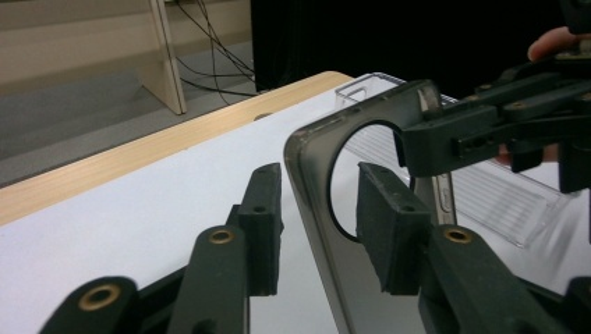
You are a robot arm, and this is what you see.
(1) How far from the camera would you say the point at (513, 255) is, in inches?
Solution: 11.4
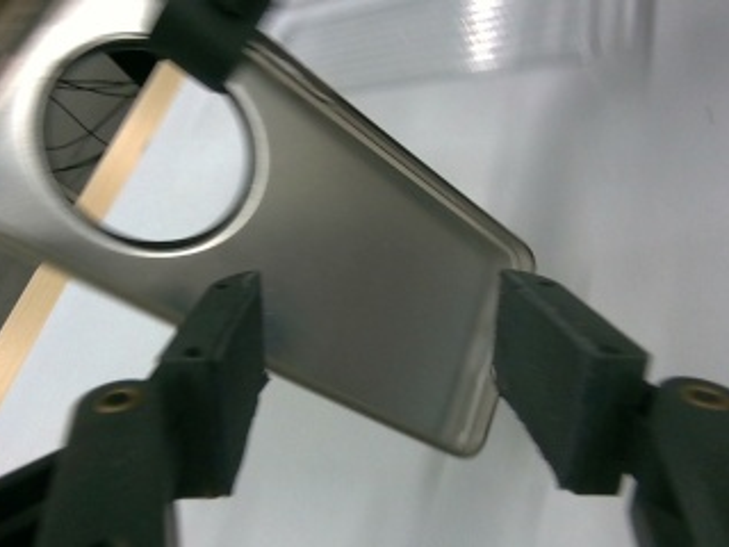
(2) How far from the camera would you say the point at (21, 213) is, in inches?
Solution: 4.3
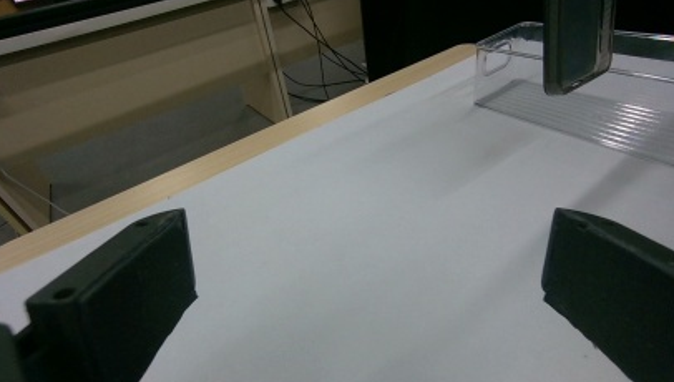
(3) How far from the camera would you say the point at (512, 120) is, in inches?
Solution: 16.7
